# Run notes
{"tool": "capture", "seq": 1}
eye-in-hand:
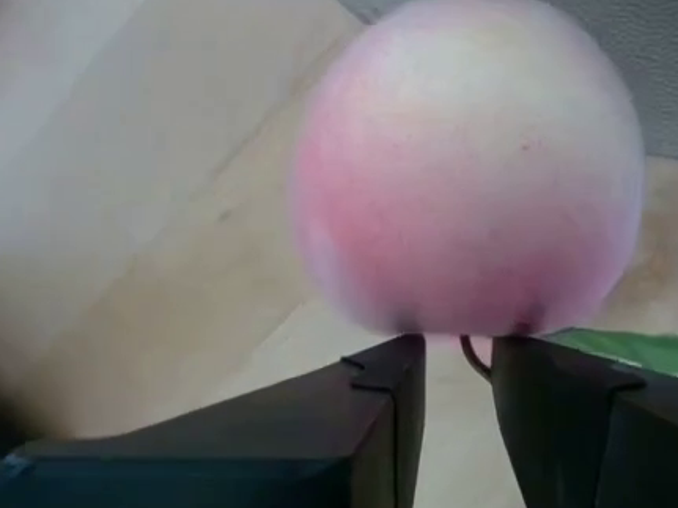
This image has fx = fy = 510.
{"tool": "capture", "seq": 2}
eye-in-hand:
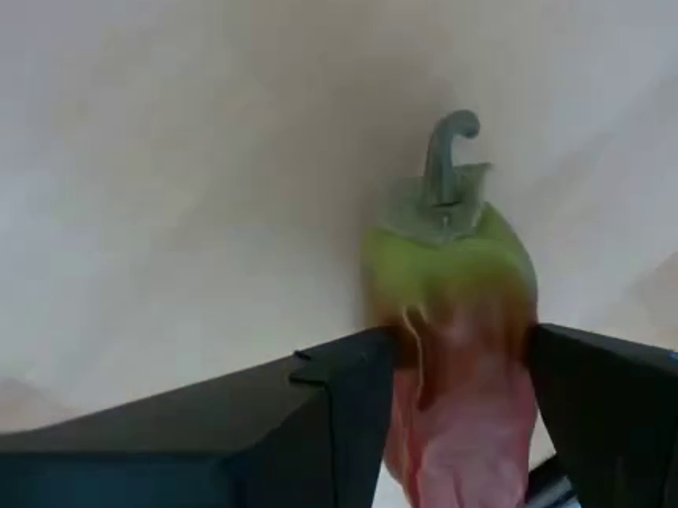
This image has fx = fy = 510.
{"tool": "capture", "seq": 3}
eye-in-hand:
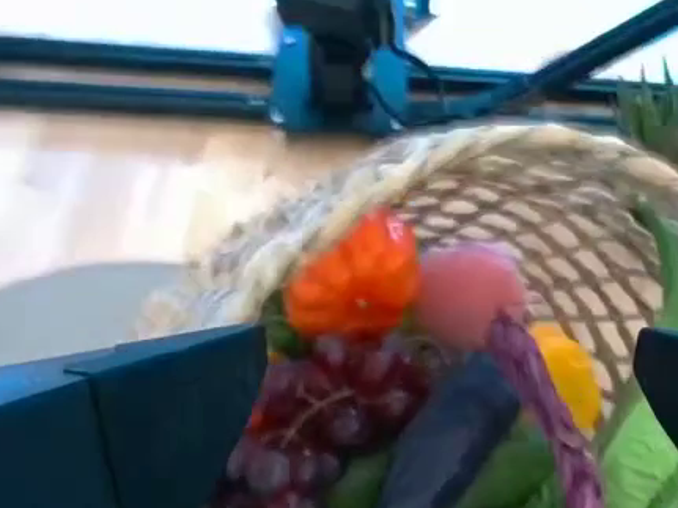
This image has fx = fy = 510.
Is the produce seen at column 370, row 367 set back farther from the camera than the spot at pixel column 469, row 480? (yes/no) Yes.
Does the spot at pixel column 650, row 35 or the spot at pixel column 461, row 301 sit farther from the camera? The spot at pixel column 650, row 35.
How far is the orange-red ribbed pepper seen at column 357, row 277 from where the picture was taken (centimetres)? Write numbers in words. Twenty-four centimetres.
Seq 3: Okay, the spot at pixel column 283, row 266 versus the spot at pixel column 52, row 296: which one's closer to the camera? The spot at pixel column 283, row 266.
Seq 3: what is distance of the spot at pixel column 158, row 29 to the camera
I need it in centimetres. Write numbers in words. Fifty-two centimetres.
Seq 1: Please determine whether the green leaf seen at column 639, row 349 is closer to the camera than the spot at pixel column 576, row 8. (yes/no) No.
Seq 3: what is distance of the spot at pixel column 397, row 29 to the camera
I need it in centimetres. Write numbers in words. Forty-two centimetres.
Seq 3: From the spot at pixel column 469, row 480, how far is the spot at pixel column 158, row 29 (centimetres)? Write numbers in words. Fifty centimetres.
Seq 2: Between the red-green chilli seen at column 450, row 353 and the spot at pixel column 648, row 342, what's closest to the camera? The red-green chilli seen at column 450, row 353.
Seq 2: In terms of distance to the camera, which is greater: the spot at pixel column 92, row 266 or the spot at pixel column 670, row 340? The spot at pixel column 670, row 340.
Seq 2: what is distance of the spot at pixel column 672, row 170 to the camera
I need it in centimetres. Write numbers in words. Twelve centimetres.
